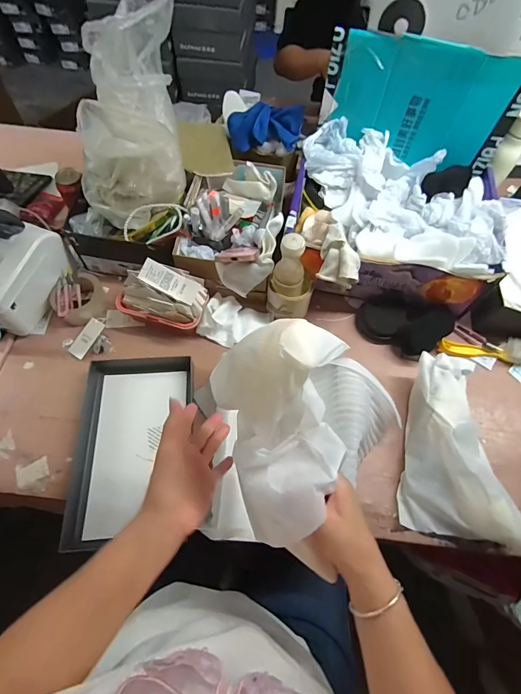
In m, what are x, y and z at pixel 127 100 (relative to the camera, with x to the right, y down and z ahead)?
(-0.233, -0.432, 0.616)

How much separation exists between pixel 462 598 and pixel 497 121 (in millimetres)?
1213

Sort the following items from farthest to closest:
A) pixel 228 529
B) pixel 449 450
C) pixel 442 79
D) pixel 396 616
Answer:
pixel 442 79 → pixel 449 450 → pixel 228 529 → pixel 396 616

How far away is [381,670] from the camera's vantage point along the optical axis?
33.1 cm

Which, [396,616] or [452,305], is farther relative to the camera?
[452,305]

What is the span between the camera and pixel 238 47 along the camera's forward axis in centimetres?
81.4

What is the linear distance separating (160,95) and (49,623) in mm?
749

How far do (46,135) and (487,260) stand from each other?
137.7 cm

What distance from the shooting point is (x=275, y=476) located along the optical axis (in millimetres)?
340

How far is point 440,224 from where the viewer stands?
65.2 cm

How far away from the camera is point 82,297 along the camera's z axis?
72.6 cm

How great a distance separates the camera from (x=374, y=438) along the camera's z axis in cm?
60.7

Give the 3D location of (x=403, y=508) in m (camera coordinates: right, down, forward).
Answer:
(0.233, 0.262, 0.572)

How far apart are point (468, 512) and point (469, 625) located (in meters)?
0.759

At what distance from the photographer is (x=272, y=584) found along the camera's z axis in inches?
23.23

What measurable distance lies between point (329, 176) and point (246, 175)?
0.189m

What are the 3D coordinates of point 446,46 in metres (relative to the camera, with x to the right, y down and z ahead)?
(0.306, -0.495, 0.581)

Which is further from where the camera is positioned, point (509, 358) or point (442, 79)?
point (509, 358)

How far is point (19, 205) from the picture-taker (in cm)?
79.3

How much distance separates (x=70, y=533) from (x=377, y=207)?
747 millimetres

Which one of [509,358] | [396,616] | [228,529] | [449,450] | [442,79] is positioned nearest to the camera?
[396,616]

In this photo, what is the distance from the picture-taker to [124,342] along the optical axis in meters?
0.695

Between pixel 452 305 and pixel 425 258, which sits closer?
pixel 425 258
